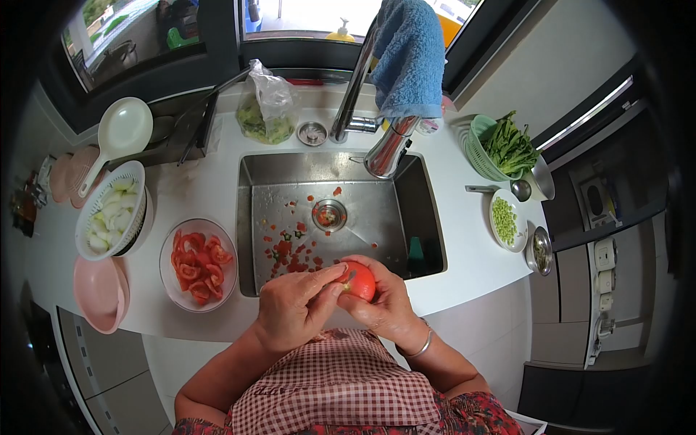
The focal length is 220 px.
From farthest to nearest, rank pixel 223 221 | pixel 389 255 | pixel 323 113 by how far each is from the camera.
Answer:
pixel 389 255 > pixel 323 113 > pixel 223 221

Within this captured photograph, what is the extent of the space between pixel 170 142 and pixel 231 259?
1.536 feet

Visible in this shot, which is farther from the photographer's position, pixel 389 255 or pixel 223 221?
pixel 389 255

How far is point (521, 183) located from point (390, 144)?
791 mm

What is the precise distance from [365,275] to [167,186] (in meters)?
0.62

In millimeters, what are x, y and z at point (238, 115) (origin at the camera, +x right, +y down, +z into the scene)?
(-314, -312, 545)

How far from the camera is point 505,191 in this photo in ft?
2.21

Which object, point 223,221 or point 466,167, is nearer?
point 223,221

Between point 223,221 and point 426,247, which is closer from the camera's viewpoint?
point 223,221

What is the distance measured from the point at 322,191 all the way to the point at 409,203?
1.064 feet

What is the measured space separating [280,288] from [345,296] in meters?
0.08

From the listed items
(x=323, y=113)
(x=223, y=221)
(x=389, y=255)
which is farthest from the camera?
(x=389, y=255)

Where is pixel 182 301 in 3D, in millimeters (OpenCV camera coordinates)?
(-378, 184, 391)

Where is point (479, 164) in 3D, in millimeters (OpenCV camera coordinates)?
(468, -201, 657)

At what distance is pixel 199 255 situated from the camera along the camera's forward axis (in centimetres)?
41.8

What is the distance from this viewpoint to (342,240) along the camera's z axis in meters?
0.78

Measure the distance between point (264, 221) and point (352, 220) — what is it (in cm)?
31.6

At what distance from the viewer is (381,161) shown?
0.994ft

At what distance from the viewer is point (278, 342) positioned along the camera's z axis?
242 millimetres

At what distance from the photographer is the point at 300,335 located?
0.25 metres

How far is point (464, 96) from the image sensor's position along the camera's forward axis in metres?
0.62

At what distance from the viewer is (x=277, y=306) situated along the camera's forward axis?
0.811 ft

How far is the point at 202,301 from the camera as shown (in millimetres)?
395
